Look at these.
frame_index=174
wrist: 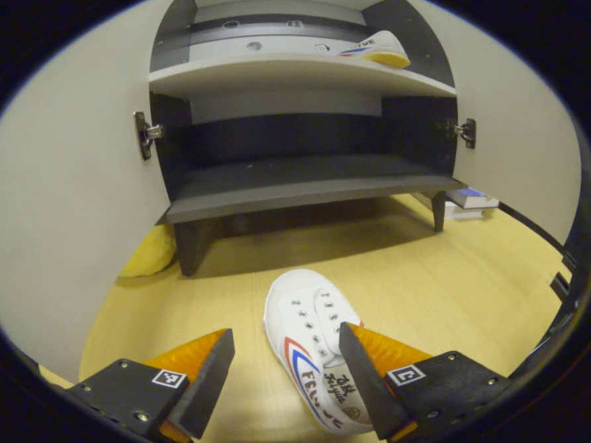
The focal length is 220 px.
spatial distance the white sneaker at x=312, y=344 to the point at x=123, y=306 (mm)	260
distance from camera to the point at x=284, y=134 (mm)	435
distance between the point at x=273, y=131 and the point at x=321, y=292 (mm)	389
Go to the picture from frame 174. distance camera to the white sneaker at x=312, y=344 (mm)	139
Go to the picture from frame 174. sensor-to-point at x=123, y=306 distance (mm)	197
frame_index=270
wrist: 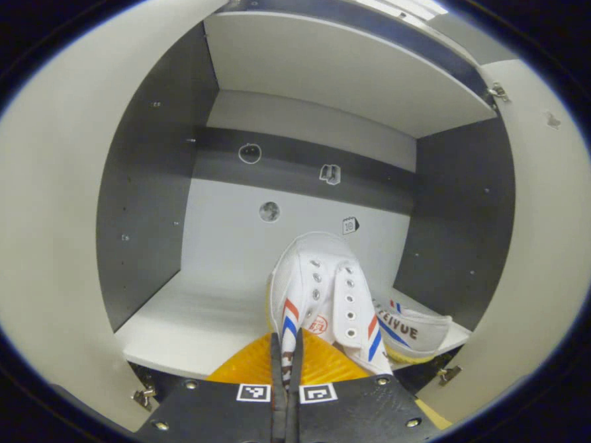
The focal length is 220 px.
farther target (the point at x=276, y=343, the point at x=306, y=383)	point at x=276, y=343
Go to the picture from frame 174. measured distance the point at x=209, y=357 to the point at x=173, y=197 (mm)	227
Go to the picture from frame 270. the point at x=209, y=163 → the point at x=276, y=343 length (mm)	261
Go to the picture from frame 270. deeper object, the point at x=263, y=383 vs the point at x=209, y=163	point at x=209, y=163
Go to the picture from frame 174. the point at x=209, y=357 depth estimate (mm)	93
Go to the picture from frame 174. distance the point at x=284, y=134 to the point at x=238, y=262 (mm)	328
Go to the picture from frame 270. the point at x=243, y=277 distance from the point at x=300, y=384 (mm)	262
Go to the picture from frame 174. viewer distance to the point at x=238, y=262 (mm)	287
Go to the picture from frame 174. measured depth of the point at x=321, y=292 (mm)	191
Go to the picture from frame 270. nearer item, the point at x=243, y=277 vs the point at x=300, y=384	point at x=300, y=384
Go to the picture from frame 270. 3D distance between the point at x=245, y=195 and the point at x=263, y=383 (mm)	262
